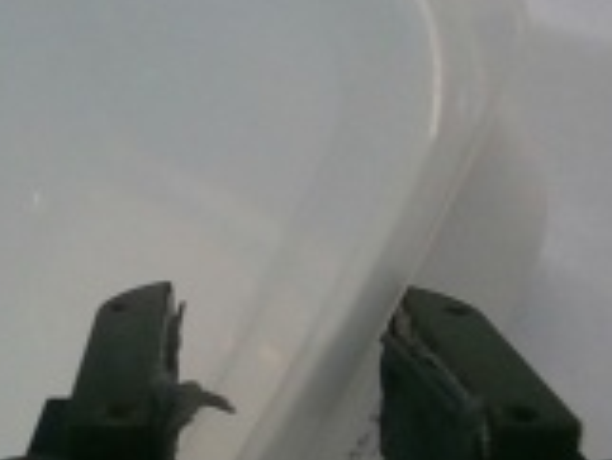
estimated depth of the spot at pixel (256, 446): 3.6 in.
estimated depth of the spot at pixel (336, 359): 3.7 in.
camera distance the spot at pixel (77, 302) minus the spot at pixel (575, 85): -2.8 in.
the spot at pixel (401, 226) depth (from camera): 3.8 in.
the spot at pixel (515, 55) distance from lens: 7.8 in.
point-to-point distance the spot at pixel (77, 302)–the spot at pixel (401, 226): 2.3 in.
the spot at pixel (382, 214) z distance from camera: 3.8 in.
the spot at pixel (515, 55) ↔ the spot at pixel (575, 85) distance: 0.6 in.
